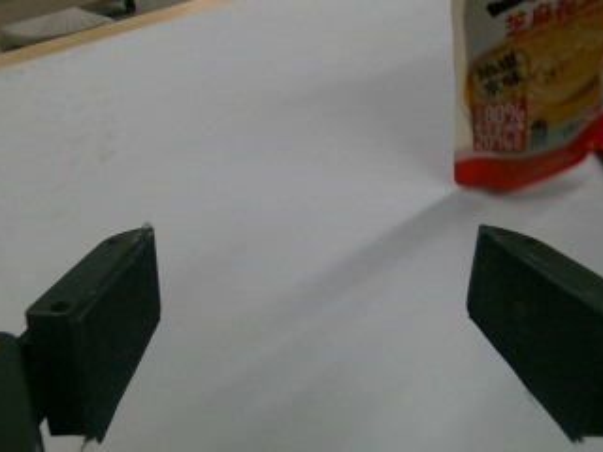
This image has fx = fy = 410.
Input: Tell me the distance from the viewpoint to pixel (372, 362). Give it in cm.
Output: roughly 17.3 centimetres
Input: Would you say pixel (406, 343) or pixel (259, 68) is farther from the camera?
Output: pixel (259, 68)
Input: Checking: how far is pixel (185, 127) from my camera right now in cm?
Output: roughly 28.4 centimetres
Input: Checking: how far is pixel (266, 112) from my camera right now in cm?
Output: roughly 29.5 centimetres
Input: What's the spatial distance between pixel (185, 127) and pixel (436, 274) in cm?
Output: roughly 19.2 centimetres
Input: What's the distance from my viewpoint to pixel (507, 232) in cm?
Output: roughly 9.4 centimetres
